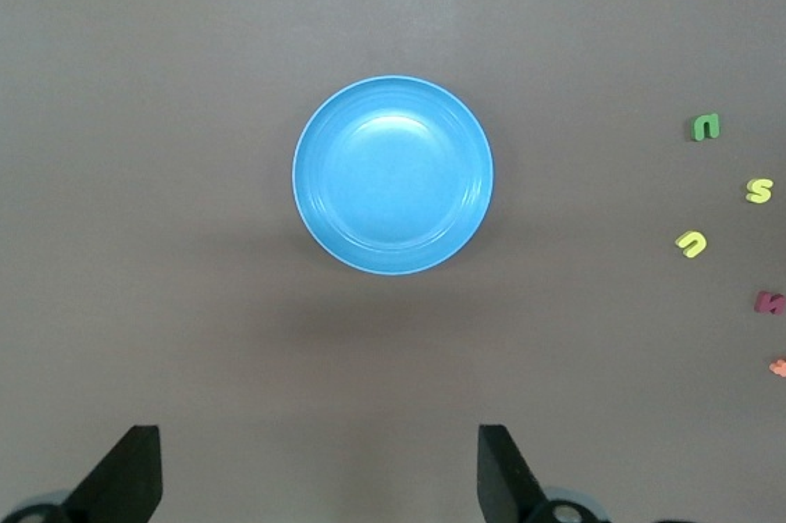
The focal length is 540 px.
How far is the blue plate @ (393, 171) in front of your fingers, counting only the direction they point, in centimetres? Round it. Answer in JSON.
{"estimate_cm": 39}
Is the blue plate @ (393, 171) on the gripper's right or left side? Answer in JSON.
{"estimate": "right"}
